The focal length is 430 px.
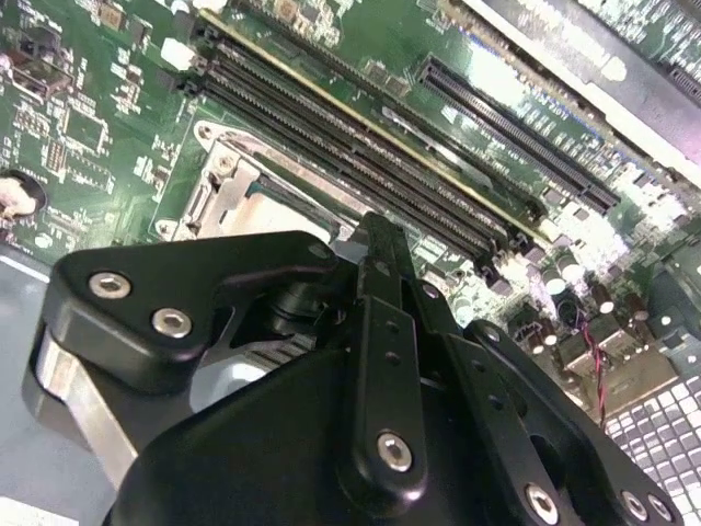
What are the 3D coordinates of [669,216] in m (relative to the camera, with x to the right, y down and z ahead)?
(0.131, -0.018, 0.175)

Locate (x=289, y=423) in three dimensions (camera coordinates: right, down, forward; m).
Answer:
(-0.009, 0.025, 0.068)

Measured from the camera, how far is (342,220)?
18.9 cm

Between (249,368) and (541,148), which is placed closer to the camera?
(541,148)

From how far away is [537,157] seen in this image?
158 mm

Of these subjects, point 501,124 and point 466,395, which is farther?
point 501,124

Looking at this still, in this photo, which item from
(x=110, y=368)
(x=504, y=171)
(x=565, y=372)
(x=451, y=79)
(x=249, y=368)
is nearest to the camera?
(x=110, y=368)

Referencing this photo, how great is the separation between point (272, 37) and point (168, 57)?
37 mm

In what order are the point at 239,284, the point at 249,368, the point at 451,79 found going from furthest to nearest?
the point at 249,368 > the point at 451,79 > the point at 239,284

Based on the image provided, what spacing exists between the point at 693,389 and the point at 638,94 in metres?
0.142

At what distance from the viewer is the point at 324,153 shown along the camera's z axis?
173 millimetres

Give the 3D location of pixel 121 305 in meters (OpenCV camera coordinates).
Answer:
(-0.036, 0.007, 0.069)

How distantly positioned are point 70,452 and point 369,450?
7.18 inches

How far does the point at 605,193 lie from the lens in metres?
0.161

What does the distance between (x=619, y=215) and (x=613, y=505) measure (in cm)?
13.6

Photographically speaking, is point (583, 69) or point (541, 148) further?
point (541, 148)

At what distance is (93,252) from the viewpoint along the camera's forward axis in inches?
2.96

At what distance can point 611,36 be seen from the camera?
3.23 inches

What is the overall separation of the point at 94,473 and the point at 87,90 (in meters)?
0.161

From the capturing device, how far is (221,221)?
0.637ft

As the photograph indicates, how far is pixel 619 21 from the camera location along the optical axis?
0.138 m

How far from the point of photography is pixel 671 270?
18.2 cm

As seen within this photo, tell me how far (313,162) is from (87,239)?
130 mm
